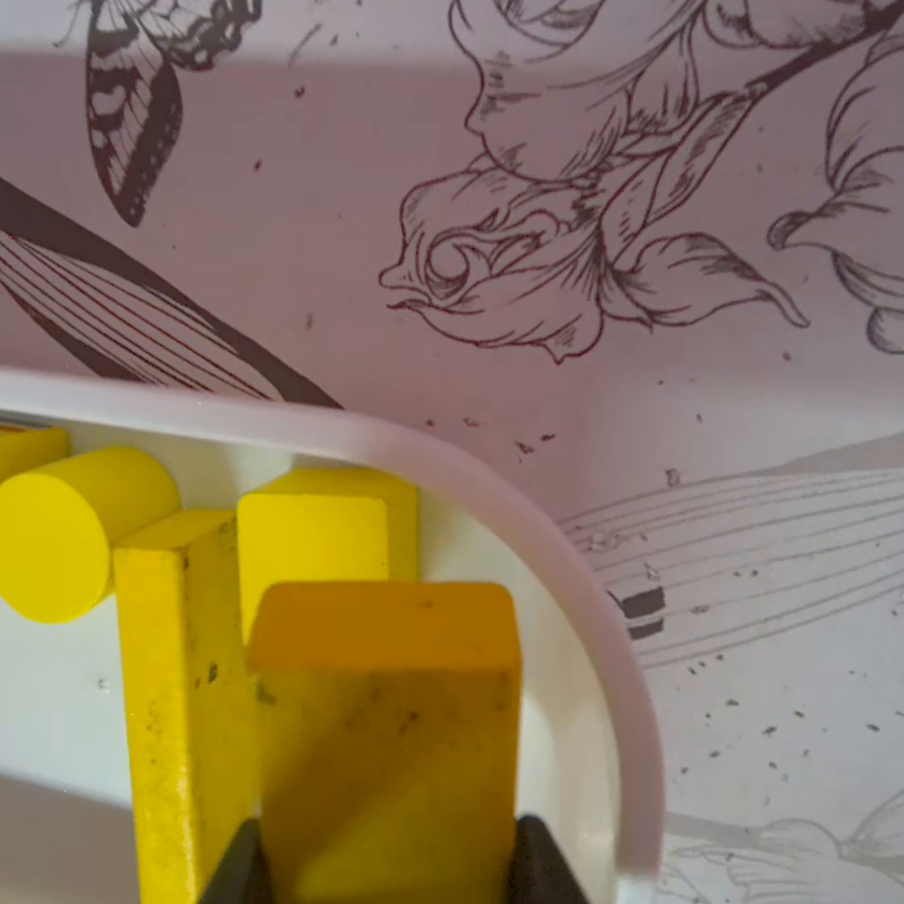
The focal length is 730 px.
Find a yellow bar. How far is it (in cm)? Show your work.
Pixel: (387, 665)
Endpoints: (264, 845), (511, 845)
Apparent span = 511 - 264 = 247 px
Real span ≈ 2.9 cm
Distance = focal length * real span / apparent span = 730 * 2.9 / 247 = 8.6 cm
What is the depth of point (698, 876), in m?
0.16
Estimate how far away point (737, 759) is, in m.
0.16
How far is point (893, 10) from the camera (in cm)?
13.2
